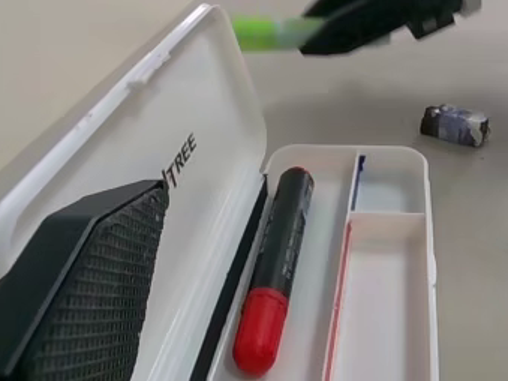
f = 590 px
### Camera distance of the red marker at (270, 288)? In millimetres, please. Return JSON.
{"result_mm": 249}

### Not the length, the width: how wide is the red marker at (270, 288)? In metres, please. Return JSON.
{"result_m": 0.017}

